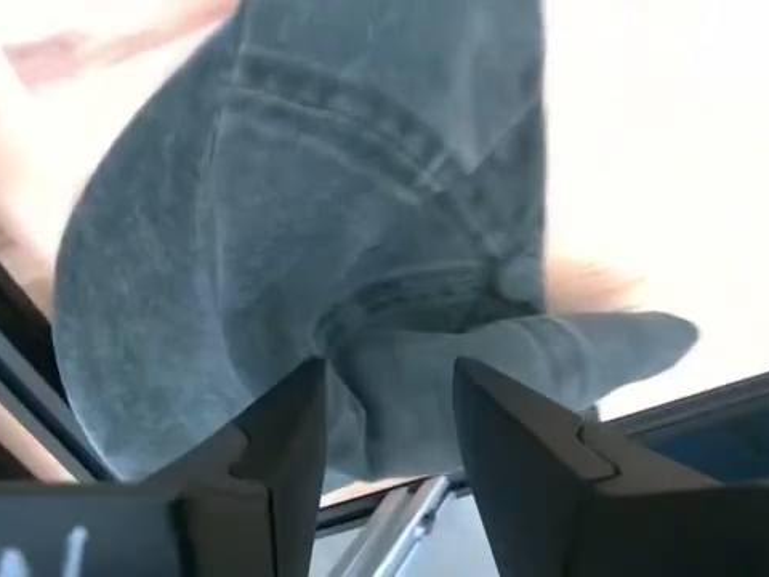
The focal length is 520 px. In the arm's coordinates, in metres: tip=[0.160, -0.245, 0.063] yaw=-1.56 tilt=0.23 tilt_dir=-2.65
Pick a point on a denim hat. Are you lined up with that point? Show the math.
Denim hat: at (390, 377)
Where the gripper would land: (356, 250)
Gap right in the image ≈ 0.005 m
Gap up in the image ≈ -0.021 m
Image right, in the arm's axes = (cos(yaw), sin(yaw)) = (cos(-1.56), sin(-1.56)) = (0.011, -1.000)
Image up, in the arm's axes = (-sin(yaw), cos(yaw)) = (1.000, 0.011)
Move = gap right · image right + gap up · image up = 0.005 · (0.011, -1.000) + (-0.021) · (1.000, 0.011) = (-0.021, -0.005) m
New position = tip + move = (0.160, -0.245) + (-0.021, -0.005) = (0.139, -0.250) m
Length of the move = √((-0.021)² + (-0.005)²) = 0.022 m
Lined up (within 0.02 m)? 0.022 ≥ 0.02, so no
